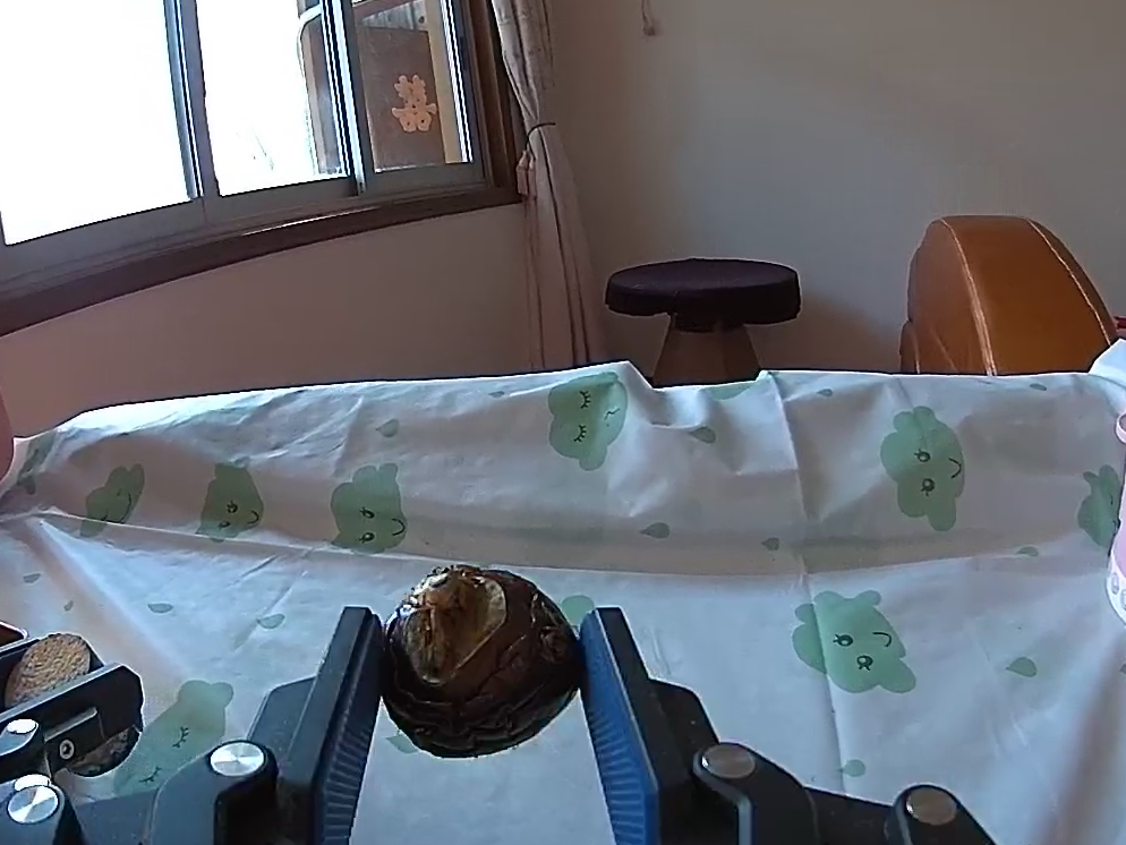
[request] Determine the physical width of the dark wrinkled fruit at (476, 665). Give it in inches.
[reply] 1.4 inches
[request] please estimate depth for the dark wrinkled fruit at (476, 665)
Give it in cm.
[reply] 11.1 centimetres
